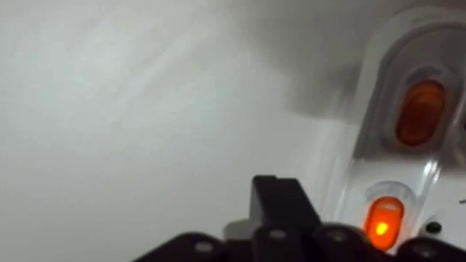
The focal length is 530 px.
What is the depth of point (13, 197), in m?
0.270
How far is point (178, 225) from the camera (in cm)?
25.6
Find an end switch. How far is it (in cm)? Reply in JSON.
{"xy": [421, 112], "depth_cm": 18.2}
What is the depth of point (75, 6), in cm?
22.1
